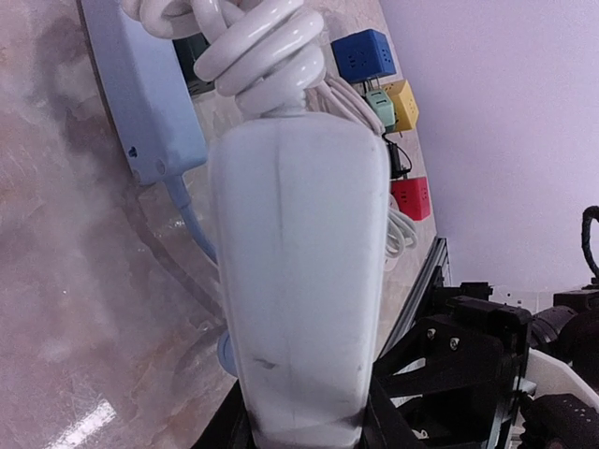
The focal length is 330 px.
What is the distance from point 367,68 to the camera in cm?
37.2

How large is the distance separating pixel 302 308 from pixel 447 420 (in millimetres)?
163

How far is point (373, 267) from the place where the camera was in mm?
61

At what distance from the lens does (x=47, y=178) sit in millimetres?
136

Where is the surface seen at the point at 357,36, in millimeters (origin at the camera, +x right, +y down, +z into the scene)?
(71, -232, 359)

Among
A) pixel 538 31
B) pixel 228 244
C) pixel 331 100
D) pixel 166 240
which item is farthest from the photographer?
pixel 538 31

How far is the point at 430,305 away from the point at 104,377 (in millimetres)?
611

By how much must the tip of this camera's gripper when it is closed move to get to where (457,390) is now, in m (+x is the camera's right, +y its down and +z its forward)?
(0.090, 0.045, 0.066)

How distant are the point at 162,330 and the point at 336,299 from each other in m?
0.166

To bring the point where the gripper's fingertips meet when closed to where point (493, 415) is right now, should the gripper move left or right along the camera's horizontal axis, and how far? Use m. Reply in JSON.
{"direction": "right", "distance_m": 0.103}

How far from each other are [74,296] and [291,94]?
0.159 m

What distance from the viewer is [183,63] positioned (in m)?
0.165

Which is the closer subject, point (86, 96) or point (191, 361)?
point (86, 96)

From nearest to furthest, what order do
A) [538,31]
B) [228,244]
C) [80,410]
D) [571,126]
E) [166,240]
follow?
[228,244], [80,410], [166,240], [538,31], [571,126]

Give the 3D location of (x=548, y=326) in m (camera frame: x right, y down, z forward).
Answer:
(0.180, 0.074, 0.184)

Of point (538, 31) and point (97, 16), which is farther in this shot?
point (538, 31)

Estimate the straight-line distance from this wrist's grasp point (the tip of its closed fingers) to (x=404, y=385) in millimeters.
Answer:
74

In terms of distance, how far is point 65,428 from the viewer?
126 mm

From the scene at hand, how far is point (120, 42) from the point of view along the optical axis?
0.442ft

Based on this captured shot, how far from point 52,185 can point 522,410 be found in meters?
0.283

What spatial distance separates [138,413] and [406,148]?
58.4 centimetres

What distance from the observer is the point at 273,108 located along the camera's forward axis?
0.063 metres

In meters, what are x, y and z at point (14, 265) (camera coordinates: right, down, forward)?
(-0.141, 0.020, 0.120)

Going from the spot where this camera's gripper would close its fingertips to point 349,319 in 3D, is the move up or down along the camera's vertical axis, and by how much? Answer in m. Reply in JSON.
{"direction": "up", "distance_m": 0.032}

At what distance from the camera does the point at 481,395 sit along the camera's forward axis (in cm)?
14.6

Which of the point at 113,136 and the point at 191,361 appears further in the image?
the point at 191,361

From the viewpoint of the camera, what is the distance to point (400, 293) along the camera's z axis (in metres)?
0.525
